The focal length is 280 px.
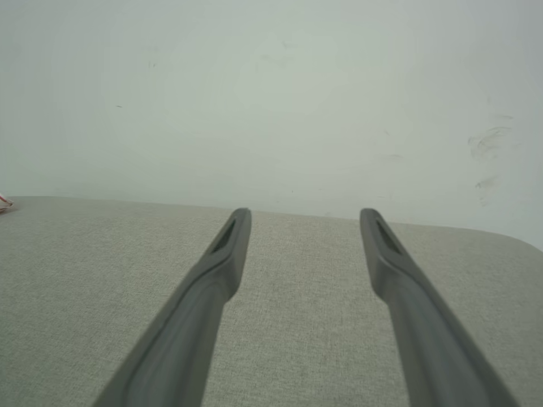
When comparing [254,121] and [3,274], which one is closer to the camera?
[3,274]

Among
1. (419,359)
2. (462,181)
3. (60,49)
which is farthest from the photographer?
(60,49)

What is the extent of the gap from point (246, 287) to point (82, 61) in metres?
0.696

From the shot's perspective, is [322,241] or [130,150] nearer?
[322,241]

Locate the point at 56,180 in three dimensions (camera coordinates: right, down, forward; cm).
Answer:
(-61.5, -6.8, 84.2)

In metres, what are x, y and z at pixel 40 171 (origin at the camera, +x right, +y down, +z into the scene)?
(-0.662, -0.092, 0.843)

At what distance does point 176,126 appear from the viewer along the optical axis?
683 mm

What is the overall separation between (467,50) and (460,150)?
0.639 ft

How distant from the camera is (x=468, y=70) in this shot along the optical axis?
0.488 metres

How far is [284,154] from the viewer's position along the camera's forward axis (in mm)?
647

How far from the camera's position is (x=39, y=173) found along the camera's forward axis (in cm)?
84.8

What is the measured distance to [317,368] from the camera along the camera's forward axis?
0.745 ft

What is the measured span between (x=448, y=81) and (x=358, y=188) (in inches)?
11.20

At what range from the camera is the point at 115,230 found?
1.464 feet

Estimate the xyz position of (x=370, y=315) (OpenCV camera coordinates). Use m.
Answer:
(0.100, 0.114, 0.270)

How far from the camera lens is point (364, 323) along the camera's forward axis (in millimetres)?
262

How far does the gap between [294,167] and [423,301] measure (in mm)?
600

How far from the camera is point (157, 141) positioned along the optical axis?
710 mm

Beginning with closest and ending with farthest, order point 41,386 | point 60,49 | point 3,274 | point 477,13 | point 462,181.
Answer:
1. point 41,386
2. point 3,274
3. point 477,13
4. point 462,181
5. point 60,49

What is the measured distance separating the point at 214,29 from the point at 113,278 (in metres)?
0.512

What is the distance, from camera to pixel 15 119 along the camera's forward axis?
0.788 metres

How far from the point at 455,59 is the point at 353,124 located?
0.750 ft
